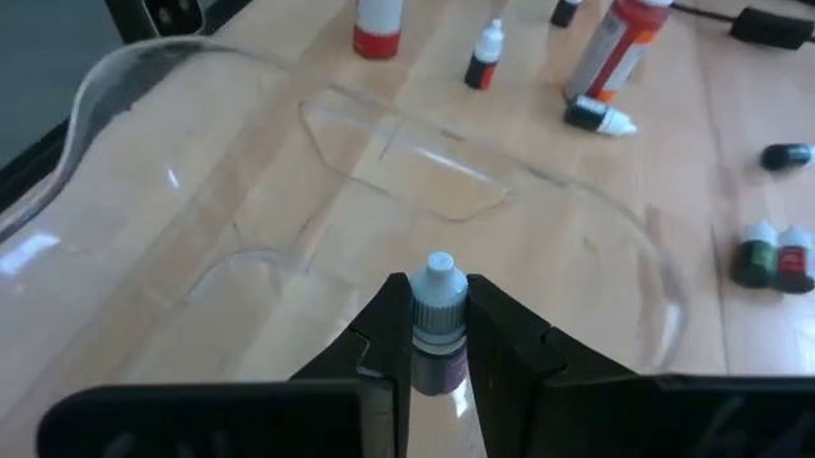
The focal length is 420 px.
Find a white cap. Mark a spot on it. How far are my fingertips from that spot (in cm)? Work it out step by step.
Where the fingertips would meet: pixel (445, 298), depth ~ 10.9 cm
White cap: pixel (439, 280), depth ~ 9.5 cm
Forward = object depth - fingertip depth = 9.5 - 10.9 = -1.4 cm
Right of the fingertips ~ -0.3 cm
Down from the fingertips ~ -0.6 cm
Straight-line distance = sqrt(forward**2 + right**2 + down**2) = sqrt((-1.4)**2 + (-0.3)**2 + (-0.6)**2) = 1.6 cm
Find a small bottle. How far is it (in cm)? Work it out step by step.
Location: (590, 115)
Edges: (568, 106), (636, 131)
Apparent size = sqrt((636 - 568)**2 + (131 - 106)**2) = 72 px
True size ~ 5.2 cm
Distance from the camera = focal length * true size / apparent size = 420 * 5.2 / 72 = 30.3 cm
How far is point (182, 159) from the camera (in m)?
0.233
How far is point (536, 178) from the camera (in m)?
0.263
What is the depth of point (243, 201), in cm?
22.3
